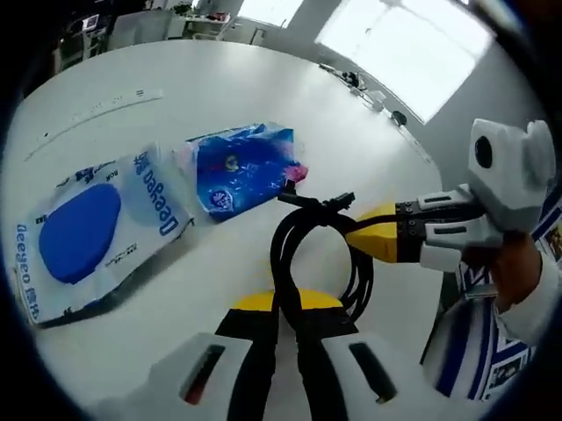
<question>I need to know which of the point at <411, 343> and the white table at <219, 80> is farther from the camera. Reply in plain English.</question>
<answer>Between the point at <411, 343> and the white table at <219, 80>, the more distant from the lens is the white table at <219, 80>.</answer>
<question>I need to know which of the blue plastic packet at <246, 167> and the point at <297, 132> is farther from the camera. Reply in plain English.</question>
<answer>Between the blue plastic packet at <246, 167> and the point at <297, 132>, the more distant from the lens is the point at <297, 132>.</answer>
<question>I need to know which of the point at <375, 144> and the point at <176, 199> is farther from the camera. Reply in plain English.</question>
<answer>Between the point at <375, 144> and the point at <176, 199>, the more distant from the lens is the point at <375, 144>.</answer>
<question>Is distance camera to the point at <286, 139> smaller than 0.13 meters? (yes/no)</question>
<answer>No</answer>
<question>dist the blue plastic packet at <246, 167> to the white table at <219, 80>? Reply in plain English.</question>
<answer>A straight line from the blue plastic packet at <246, 167> to the white table at <219, 80> would be 0.262 meters long.</answer>
